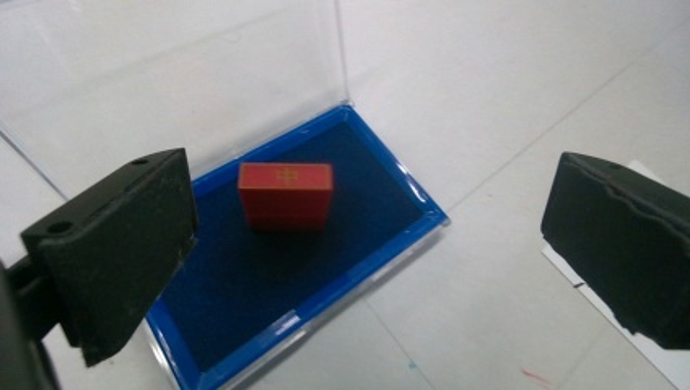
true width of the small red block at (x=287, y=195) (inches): 1.3
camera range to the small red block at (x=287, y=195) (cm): 13.0
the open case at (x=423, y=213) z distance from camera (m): 0.171
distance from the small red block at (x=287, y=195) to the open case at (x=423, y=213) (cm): 7.2
